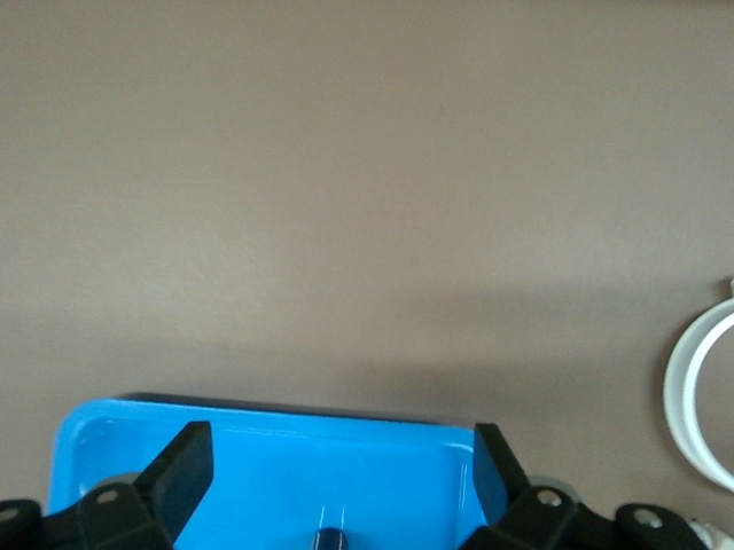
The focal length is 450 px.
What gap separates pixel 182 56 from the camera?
1.207ft

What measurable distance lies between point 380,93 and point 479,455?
0.31 meters

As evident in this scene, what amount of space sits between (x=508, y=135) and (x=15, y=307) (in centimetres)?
42.9

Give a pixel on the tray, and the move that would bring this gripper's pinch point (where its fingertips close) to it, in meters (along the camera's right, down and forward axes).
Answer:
(265, 470), offset (-0.074, 0.091, 0.191)

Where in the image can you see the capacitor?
(334, 539)

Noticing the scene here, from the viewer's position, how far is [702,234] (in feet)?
1.22

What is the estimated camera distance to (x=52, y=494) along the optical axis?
0.33m

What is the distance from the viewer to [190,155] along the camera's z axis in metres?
0.36

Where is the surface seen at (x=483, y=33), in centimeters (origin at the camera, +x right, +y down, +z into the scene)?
(9.6, -20.9, 37.4)

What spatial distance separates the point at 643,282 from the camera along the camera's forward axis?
36.8cm

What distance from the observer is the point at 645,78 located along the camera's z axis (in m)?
0.38

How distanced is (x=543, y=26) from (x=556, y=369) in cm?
29.0

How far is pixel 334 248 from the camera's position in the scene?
365 mm

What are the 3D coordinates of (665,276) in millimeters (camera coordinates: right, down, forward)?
(247, -3, 369)

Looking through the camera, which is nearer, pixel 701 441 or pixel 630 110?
pixel 701 441

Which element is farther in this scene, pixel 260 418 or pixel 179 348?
pixel 179 348

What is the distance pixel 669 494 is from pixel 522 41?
0.40 m

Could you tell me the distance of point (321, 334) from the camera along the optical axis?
36.2cm

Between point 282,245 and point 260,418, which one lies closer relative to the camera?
point 260,418
